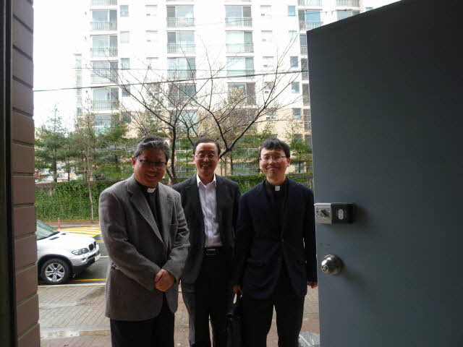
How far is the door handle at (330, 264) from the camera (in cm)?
116.5
